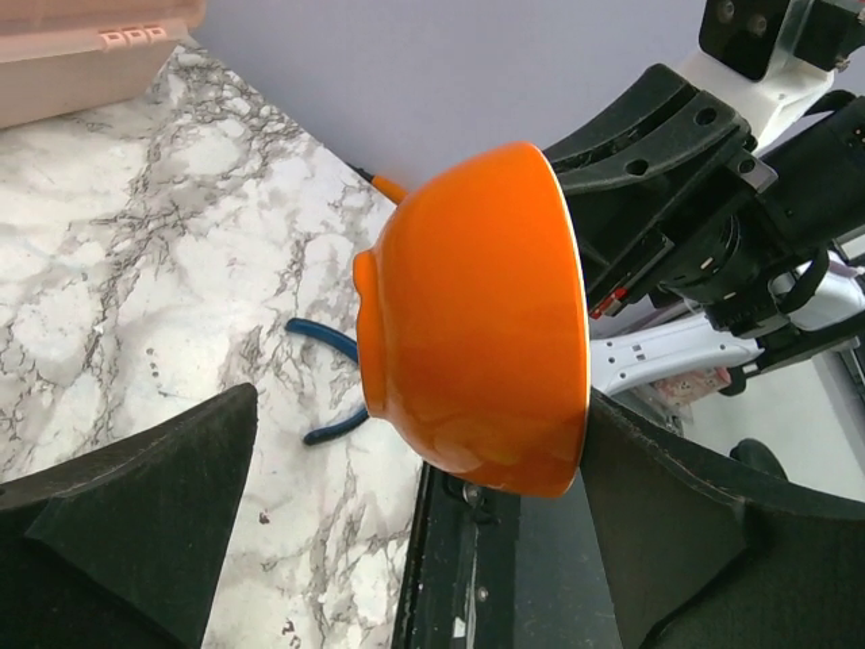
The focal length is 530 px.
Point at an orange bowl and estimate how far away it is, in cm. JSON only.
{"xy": [472, 325], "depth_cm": 13.5}
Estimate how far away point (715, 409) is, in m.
2.536
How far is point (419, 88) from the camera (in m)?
0.646
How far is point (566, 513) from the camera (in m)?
0.666
